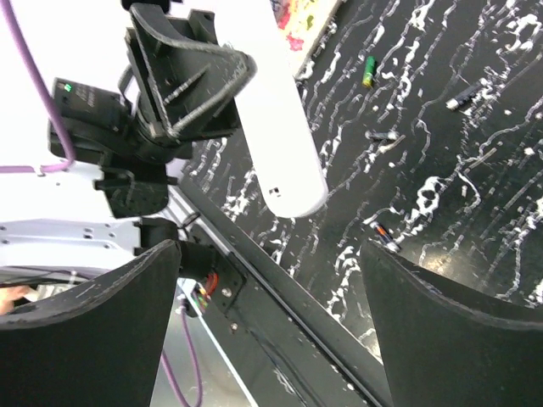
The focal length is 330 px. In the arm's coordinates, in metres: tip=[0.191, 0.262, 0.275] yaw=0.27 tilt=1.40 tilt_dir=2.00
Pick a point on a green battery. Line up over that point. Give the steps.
Green battery: at (370, 63)
Where the gripper would land: (461, 312)
Error right in the image: about -0.028 m
Error up in the image: about 0.337 m
Image right, in the arm's axes = (cos(yaw), sin(yaw)) = (cos(0.27), sin(0.27)) = (0.964, 0.267)
Image up, in the arm's axes = (-sin(yaw), cos(yaw)) = (-0.267, 0.964)
Move = error right * image right + error up * image up = -0.028 * (0.964, 0.267) + 0.337 * (-0.267, 0.964) = (-0.117, 0.317) m
New position = tip + move = (0.191, 0.262) + (-0.117, 0.317) = (0.074, 0.579) m
Distance to move = sqrt((-0.117)^2 + 0.317^2) = 0.338 m
Lined up before the move (within 0.02 m)? 0.338 >= 0.02, so no
